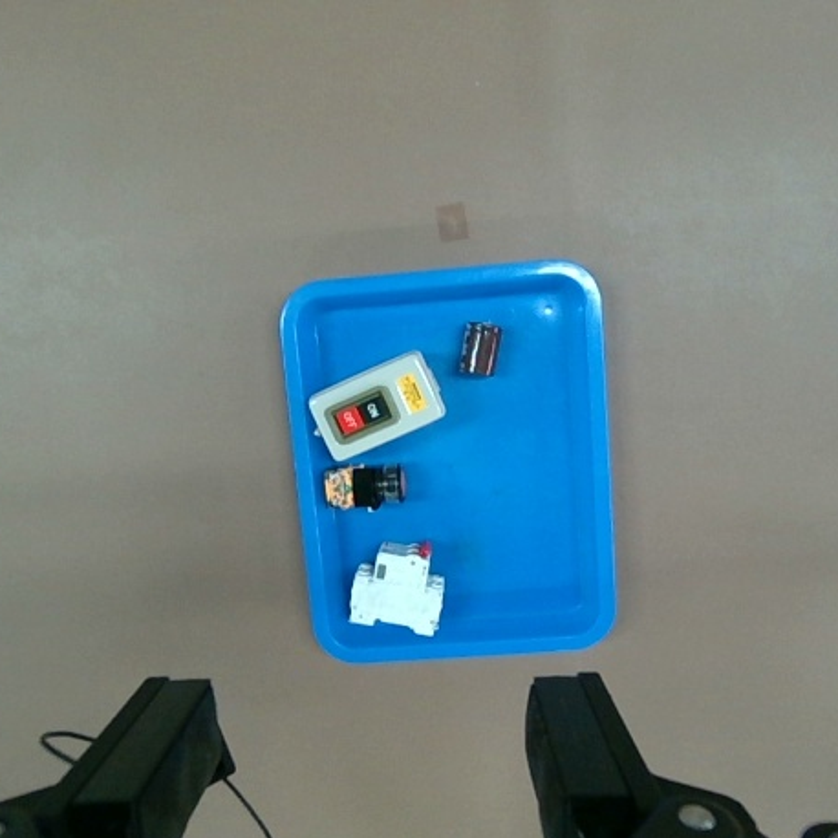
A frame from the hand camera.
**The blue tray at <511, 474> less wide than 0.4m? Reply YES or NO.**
YES

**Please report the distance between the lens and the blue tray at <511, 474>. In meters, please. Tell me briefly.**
0.624m, roughly.

